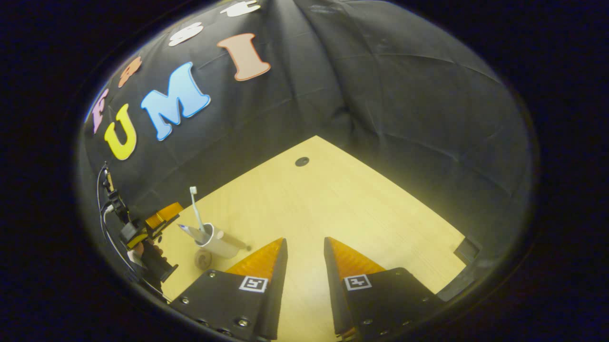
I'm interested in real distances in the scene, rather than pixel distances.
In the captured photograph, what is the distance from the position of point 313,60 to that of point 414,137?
576 mm

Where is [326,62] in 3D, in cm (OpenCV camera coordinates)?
(10.1, -59.6, 52.3)

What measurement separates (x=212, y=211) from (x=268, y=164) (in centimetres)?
32.2

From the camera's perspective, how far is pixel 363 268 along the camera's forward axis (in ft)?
0.27

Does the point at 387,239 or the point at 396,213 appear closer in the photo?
the point at 387,239

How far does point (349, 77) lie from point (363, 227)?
2.051ft

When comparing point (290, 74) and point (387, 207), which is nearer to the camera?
point (387, 207)

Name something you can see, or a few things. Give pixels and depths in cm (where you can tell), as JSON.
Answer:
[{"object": "wooden desktop", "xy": [333, 204], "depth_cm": 37.2}, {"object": "small round coaster", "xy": [203, 259], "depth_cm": 32.1}, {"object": "toothpaste tube", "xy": [191, 232], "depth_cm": 24.2}, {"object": "toothbrush", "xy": [195, 206]}]

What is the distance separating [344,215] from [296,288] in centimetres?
21.9

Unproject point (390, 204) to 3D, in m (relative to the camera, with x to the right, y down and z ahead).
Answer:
(0.203, 0.078, 0.316)

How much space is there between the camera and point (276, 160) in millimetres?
637

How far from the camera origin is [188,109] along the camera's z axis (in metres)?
0.45

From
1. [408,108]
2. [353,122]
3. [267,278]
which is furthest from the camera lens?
[353,122]

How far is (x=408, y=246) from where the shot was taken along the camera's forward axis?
0.727 feet

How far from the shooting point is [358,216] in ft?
1.06

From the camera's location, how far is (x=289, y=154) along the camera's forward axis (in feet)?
2.10

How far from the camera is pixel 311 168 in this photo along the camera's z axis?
1.699 feet

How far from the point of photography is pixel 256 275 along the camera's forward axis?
2.98 inches
